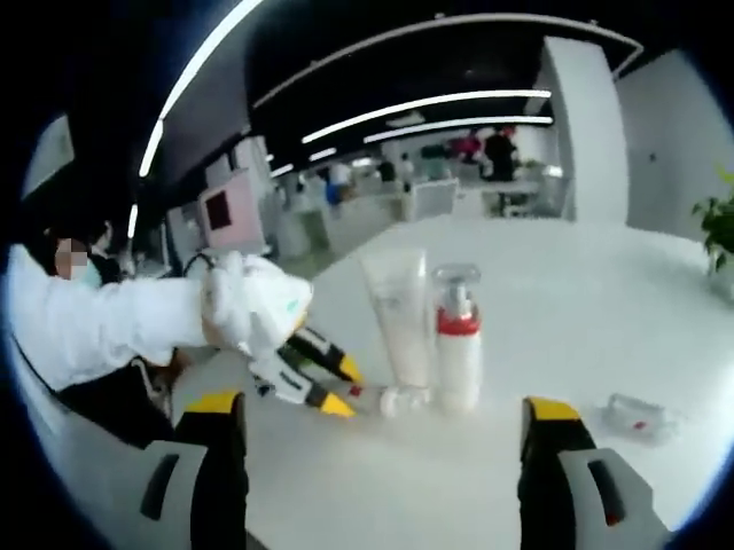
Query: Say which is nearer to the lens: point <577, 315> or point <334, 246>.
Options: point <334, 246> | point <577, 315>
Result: point <577, 315>
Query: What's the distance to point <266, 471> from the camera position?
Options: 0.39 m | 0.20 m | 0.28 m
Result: 0.20 m
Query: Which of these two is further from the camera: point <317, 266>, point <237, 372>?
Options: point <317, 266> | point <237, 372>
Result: point <317, 266>
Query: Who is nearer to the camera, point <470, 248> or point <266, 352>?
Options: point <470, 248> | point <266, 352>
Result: point <266, 352>
